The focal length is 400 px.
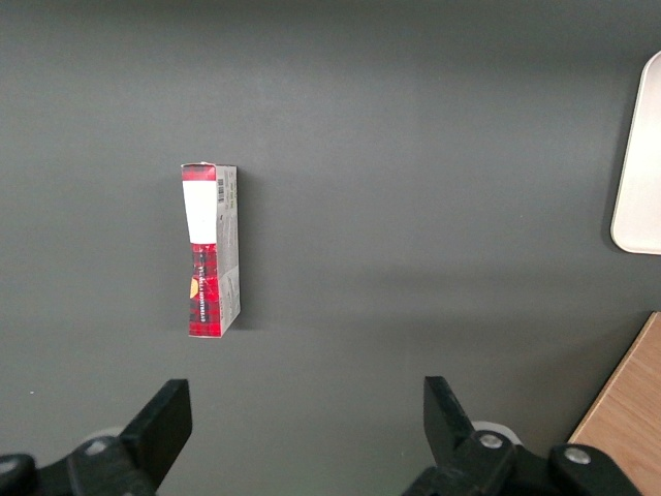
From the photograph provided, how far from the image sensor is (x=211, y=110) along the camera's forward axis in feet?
1.67

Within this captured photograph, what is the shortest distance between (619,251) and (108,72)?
71.2 cm

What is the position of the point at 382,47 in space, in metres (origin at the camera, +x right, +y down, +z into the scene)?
(0.061, -0.255, 0.493)

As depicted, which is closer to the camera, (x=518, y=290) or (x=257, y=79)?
(x=257, y=79)

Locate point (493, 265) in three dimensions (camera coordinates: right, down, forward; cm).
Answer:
(22.0, 1.6, 55.1)

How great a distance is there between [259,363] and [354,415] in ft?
0.54

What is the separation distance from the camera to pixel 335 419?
0.60m

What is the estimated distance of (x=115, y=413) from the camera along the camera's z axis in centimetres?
61.6

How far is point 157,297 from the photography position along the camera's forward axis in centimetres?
56.3

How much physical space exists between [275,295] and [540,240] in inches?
14.66

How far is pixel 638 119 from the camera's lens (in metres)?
0.51

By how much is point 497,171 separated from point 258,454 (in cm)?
54.2

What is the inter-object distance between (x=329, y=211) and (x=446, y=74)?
0.739 feet

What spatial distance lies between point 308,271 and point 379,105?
23.6 centimetres

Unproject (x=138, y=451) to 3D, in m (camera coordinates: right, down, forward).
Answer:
(-0.050, 0.051, 0.103)

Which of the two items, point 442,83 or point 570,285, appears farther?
point 570,285

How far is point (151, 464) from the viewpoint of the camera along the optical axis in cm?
11.2

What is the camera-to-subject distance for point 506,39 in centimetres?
49.0

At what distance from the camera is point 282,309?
1.859 ft

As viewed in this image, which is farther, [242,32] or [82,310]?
[82,310]

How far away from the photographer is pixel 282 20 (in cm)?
48.8
